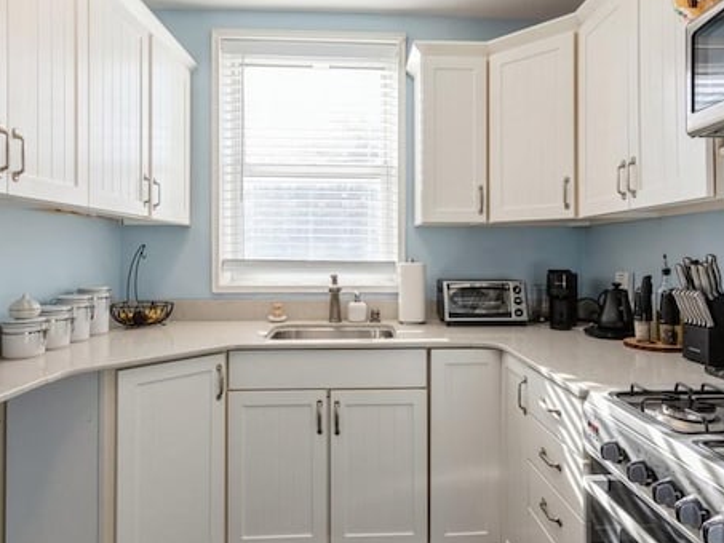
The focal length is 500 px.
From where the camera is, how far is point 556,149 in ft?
7.10

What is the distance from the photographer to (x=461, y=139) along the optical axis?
2379 mm

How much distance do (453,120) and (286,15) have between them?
3.66 feet

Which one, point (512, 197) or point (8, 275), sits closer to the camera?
point (8, 275)

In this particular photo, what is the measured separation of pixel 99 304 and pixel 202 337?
481 millimetres

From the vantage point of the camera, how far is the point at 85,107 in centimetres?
171

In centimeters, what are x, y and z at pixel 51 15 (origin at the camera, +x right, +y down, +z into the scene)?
(-94, -78, 151)

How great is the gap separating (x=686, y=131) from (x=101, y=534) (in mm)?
2175

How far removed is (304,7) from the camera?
8.47ft

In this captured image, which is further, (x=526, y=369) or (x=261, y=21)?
(x=261, y=21)

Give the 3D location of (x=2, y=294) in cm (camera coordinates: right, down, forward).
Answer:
(-128, 8, 183)

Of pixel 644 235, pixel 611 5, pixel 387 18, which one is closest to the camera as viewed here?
pixel 611 5

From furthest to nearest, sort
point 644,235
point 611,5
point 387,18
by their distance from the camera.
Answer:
point 387,18, point 644,235, point 611,5

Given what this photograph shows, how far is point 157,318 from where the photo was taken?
8.10 feet

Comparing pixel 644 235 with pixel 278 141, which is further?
pixel 278 141

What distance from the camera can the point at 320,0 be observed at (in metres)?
2.51

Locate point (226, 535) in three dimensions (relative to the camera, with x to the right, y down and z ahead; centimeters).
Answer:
(-54, 106, 207)

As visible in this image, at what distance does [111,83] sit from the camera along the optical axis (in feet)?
6.13

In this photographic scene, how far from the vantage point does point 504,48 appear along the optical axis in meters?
2.29

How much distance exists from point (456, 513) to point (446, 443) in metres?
0.29

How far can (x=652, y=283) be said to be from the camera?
2070 millimetres

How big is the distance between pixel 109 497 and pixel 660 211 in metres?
2.19

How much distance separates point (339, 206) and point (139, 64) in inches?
45.8
